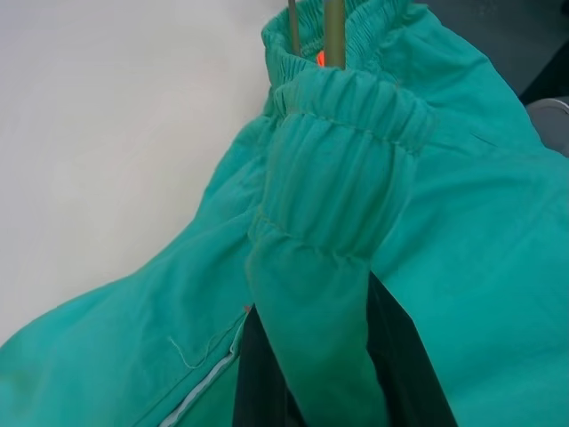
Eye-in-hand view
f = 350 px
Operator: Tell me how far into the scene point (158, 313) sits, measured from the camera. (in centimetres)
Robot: 13.1 cm
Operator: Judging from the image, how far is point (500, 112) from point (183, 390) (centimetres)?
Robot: 18.7 cm
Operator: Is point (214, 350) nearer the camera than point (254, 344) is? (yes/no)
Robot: no
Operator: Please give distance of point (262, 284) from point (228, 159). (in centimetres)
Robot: 16.1 cm
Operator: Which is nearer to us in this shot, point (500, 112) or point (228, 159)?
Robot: point (500, 112)
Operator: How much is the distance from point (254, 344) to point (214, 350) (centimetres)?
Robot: 6.9 cm
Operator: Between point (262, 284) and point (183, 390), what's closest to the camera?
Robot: point (262, 284)
